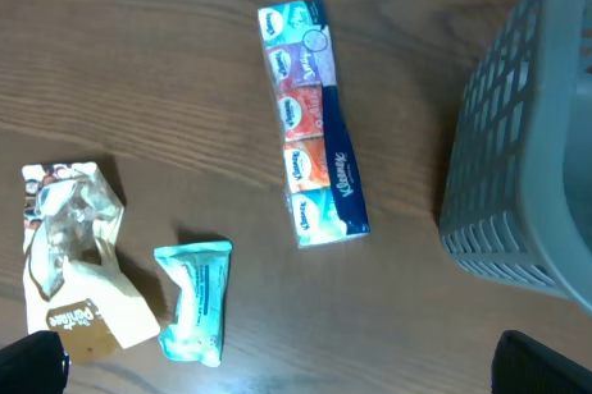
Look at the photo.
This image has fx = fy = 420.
the small teal soft packet at <195, 264> lateral position vs fingertips (m; count right as positive) = -0.07
the small teal soft packet at <195, 264> along-axis distance ahead of gripper (m) = 0.28
